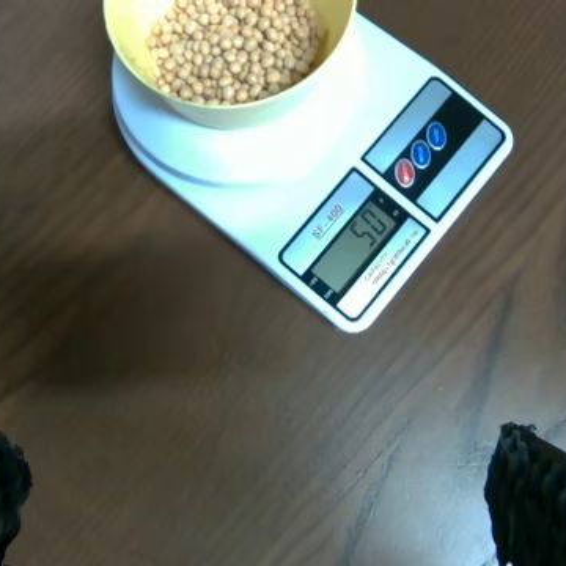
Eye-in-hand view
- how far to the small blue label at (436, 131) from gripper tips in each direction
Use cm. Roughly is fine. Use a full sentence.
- Getting the fingertips onto the small blue label at (436, 131) requires moving 10 centimetres right, 2 centimetres up and 22 centimetres forward.
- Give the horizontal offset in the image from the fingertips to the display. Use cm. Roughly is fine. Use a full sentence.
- Centering the tool tip on the display calls for a sideways translation of 6 centimetres right.
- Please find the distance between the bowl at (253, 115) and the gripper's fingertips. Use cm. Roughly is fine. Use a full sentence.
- The distance separating the bowl from the fingertips is 19 centimetres.
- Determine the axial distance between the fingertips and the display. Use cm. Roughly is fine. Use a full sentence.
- The along-axis distance from the fingertips to the display works out to 19 centimetres.
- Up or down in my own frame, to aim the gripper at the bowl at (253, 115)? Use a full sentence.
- In the gripper's own frame, the vertical direction toward the bowl at (253, 115) is up.
